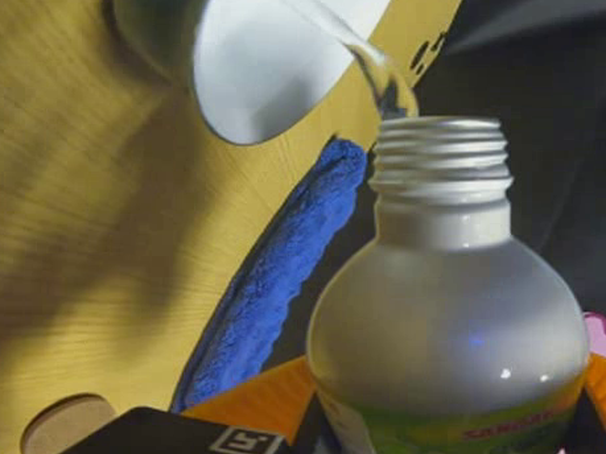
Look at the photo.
How much farther away does pixel (254, 305) sit than pixel (402, 327)? -> 21.8 centimeters
Compare pixel (503, 112) with pixel (190, 384): which one is closer to the camera? -> pixel (190, 384)
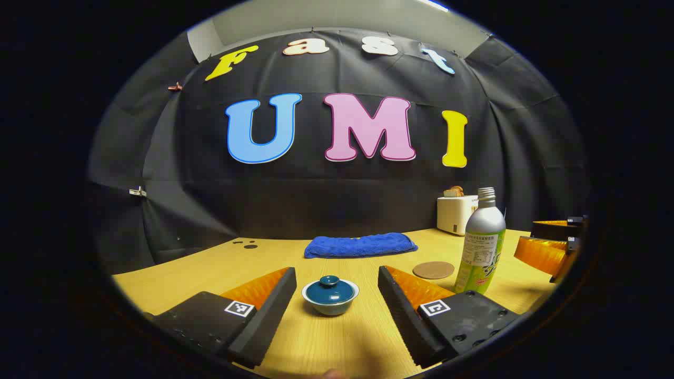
Compare pixel (401, 173) with the teacup at (330, 296): which one is closer to the camera? -> the teacup at (330, 296)
